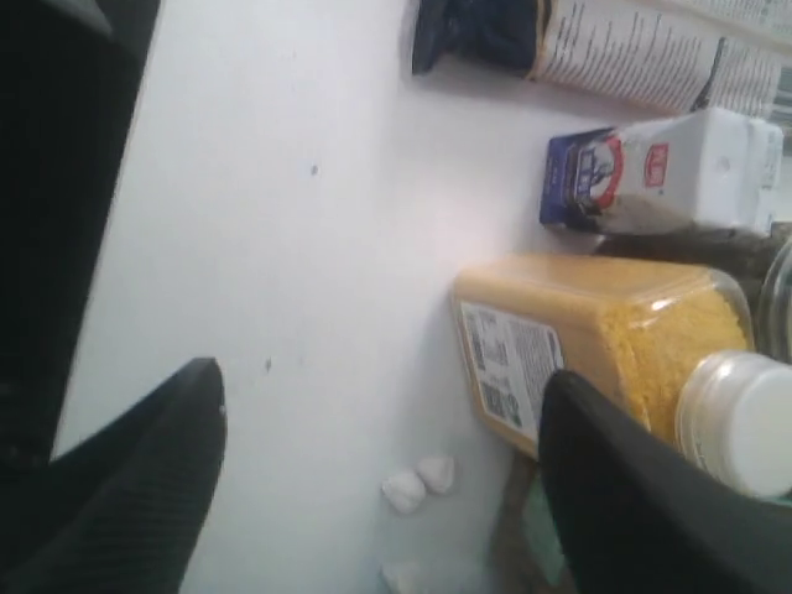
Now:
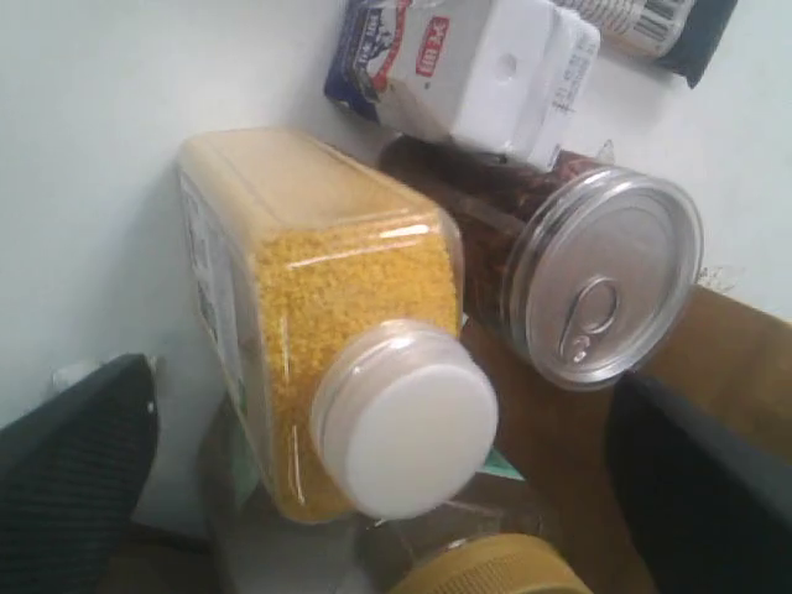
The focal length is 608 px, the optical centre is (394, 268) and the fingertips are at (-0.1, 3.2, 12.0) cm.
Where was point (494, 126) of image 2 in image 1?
[723, 209]
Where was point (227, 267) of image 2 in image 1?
[552, 350]
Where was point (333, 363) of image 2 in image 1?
[681, 392]
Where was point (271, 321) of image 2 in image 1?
[627, 369]
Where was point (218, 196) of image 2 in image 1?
[533, 301]
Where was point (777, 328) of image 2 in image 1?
out of view
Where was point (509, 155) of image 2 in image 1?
[737, 229]
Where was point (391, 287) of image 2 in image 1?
[701, 332]
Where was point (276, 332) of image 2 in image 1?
[632, 376]
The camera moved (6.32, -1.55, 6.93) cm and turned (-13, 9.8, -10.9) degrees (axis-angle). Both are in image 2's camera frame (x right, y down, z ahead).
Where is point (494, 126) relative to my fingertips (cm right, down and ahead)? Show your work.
Same point in image 1: (723, 209)
Lens distortion: small
With the camera's turn undone = (723, 209) rotated by (13, -9.8, 10.9) degrees = (626, 127)
Disparity in x = 626 - 494 = 132 px
Pixels from centre = 626 - 394 = 232 px
Depth = (focal length × move right - pixels from centre × move ahead) / disparity = (608 × 6.32 - 232 × 6.93) / 132 = (3842.56 - 1607.76) / 132 = 2234.8 / 132 = 16.9 cm
Right of the camera = (x - centre x) × depth / focal length = (494 - 394) × 16.9 / 608 = 2.8 cm
Down from the camera = (y - centre y) × depth / focal length = (126 - 268) × 16.9 / 608 = -3.9 cm
From the fingertips = (right, down, depth) - fingertips = (2.8, -3.9, 16.9) - (-0.1, 3.2, 12.0) = (2.9, -7.1, 4.9) cm
Would closing now pinch that exact spot? no
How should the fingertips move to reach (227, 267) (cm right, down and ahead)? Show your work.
Same point in image 1: (552, 350)
Lens distortion: small
With the camera's turn undone = (552, 350) rotated by (13, -9.8, 10.9) degrees = (439, 229)
Disparity in x = 439 - 227 = 212 px
Pixels from centre = 439 - 394 = 45 px
Depth = (focal length × move right - pixels from centre × move ahead) / disparity = (608 × 6.32 - 45 × 6.93) / 212 = (3842.56 - 311.85) / 212 = 3530.71 / 212 = 16.7 cm
Right of the camera = (x - centre x) × depth / focal length = (227 - 394) × 16.7 / 608 = -4.6 cm
Down from the camera = (y - centre y) × depth / focal length = (267 - 268) × 16.7 / 608 = 0.0 cm
From the fingertips = (right, down, depth) - fingertips = (-4.6, 0.0, 16.7) - (-0.1, 3.2, 12.0) = (-4.5, -3.2, 4.7) cm
Would closing now pinch that exact spot? no
